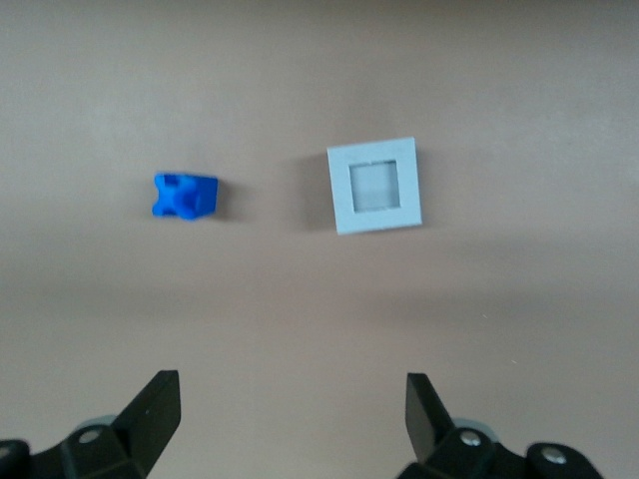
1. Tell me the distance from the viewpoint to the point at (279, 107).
46.3 cm
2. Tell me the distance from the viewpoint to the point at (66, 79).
45.7 cm
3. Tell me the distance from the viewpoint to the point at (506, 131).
46.7 cm
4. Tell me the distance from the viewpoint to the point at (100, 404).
53.4 cm
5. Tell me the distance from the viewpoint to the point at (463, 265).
49.8 cm
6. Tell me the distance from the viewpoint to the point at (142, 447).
10.9 cm
